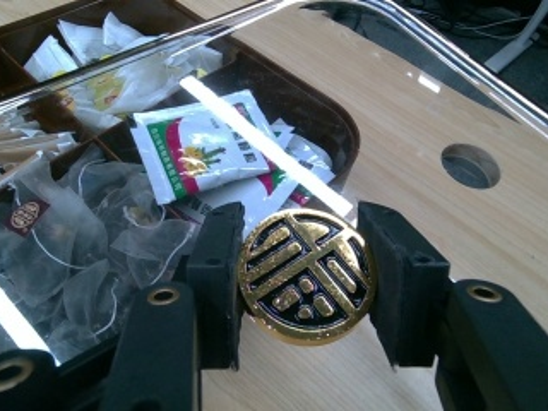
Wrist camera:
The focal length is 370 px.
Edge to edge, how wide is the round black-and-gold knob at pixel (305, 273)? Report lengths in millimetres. about 32 millimetres
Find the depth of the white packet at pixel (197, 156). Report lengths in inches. about 8.5 inches
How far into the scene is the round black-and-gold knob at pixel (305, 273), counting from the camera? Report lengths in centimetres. about 8.7 centimetres
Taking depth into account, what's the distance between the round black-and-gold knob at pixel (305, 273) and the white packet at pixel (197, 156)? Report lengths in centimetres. about 14.5 centimetres
